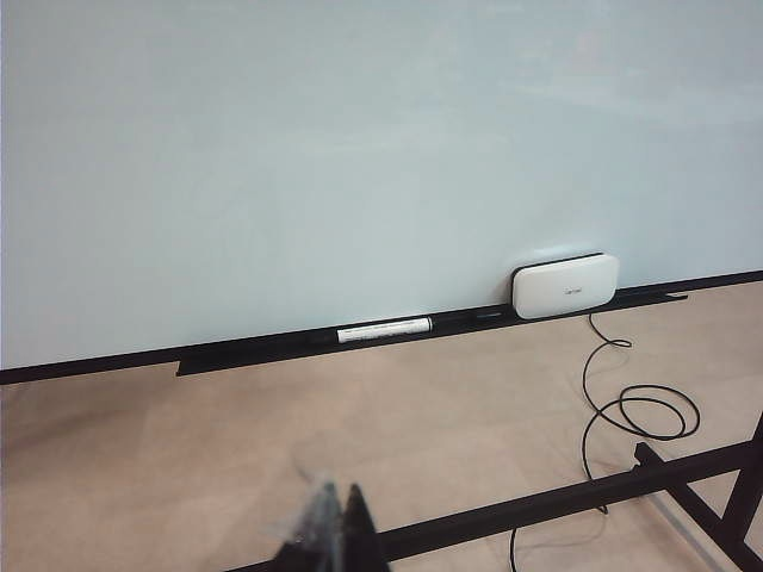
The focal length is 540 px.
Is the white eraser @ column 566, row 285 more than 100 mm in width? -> no
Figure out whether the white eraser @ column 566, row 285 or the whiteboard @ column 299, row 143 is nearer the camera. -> the whiteboard
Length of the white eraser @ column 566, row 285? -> ~13.4 cm
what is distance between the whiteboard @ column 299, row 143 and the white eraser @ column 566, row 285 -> ~33.5 cm
